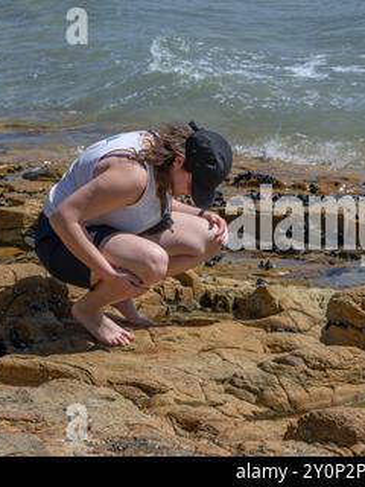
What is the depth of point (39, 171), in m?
11.66
